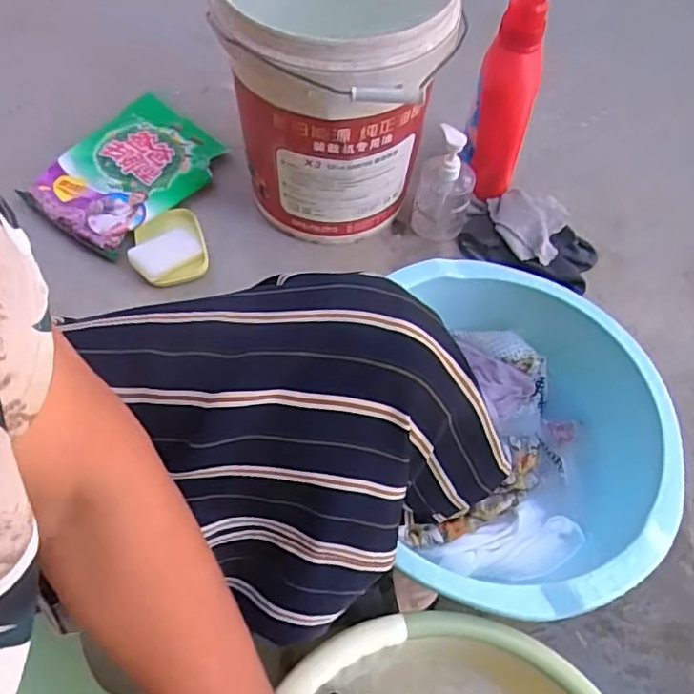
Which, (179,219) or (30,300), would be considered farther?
(179,219)

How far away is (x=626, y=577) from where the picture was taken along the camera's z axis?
1.785 feet

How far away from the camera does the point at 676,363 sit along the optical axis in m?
0.871

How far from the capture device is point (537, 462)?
0.716m

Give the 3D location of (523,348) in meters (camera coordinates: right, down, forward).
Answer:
(0.224, 0.002, 0.758)

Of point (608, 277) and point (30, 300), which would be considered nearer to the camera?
point (30, 300)

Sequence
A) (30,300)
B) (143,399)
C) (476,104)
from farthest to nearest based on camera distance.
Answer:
(476,104) → (143,399) → (30,300)

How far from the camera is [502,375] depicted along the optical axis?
0.763 m

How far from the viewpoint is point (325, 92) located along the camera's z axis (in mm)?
690

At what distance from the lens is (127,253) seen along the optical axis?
2.904 feet

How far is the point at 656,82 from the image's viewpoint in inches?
40.50

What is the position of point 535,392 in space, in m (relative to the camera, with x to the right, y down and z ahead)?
(0.238, 0.057, 0.757)

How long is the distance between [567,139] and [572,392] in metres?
0.507

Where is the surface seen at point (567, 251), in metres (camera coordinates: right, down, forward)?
(0.346, -0.150, 0.939)

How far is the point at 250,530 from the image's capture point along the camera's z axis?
384 millimetres

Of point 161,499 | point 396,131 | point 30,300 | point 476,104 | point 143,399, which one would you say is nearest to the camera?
point 30,300

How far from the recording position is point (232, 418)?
0.336 metres

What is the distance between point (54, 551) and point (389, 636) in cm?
35.8

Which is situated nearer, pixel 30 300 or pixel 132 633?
pixel 30 300

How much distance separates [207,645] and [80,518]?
0.096 m

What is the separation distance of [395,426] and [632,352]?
0.447m

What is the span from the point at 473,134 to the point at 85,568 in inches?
32.81

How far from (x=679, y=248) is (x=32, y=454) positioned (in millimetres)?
1027
